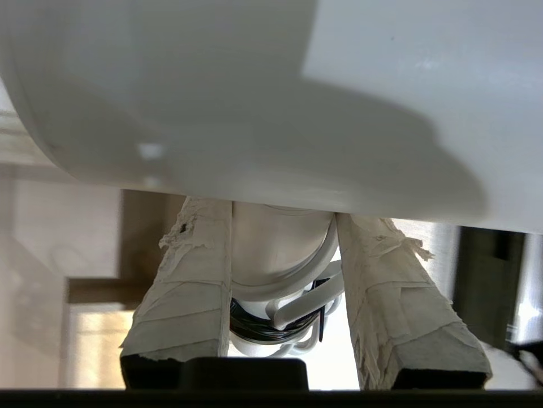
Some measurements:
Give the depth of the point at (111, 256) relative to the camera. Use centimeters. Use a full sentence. The point at (111, 256) appears at a camera distance of 81.3 centimetres.
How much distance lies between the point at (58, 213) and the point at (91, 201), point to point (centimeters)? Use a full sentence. From the point at (58, 213) to the point at (91, 201) it is 7.1 centimetres.
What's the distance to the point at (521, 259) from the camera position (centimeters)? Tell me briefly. The point at (521, 259) sits 35.1 centimetres from the camera.
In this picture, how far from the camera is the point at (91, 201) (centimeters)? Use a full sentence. From the look of it, the point at (91, 201) is 78.5 centimetres from the camera.
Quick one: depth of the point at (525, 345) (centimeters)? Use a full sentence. The point at (525, 345) has a depth from the camera of 33.8 centimetres.
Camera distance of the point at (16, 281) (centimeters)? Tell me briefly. The point at (16, 281) is at a depth of 73.4 centimetres.
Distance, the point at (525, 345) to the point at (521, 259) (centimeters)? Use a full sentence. The distance of the point at (525, 345) from the point at (521, 259) is about 7.8 centimetres.
